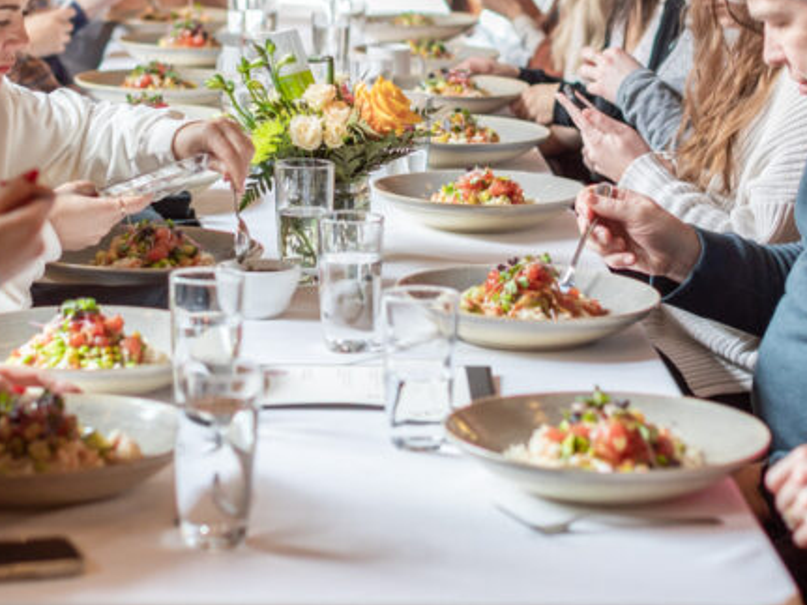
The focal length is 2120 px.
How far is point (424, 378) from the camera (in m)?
2.010
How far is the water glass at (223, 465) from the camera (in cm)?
170.7
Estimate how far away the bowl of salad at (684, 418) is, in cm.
185.3
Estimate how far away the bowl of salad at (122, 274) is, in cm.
263.5
